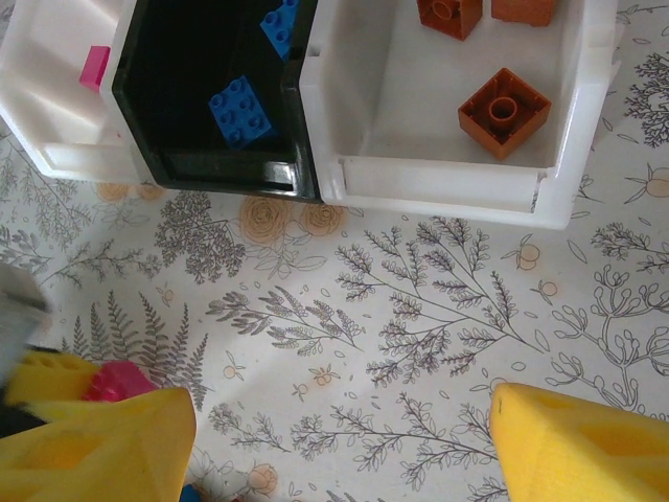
Q: Give the fingertip-relative position of the black tray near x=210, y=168, gripper frame.
A: 76 mm left, then 13 mm up, then 173 mm forward.
